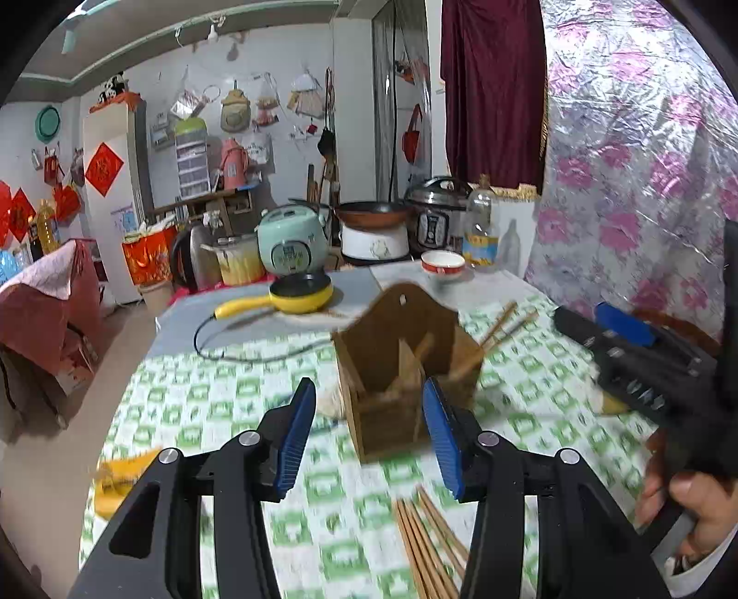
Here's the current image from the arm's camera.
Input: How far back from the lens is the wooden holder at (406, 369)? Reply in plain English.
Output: The wooden holder at (406, 369) lies at roughly 11.3 inches from the camera.
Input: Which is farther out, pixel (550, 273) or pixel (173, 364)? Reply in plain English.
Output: From the camera's viewpoint, the farther of pixel (550, 273) and pixel (173, 364) is pixel (550, 273).
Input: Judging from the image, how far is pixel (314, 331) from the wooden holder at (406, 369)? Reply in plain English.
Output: Taking depth into account, pixel (314, 331) and the wooden holder at (406, 369) are 12.3 inches apart.
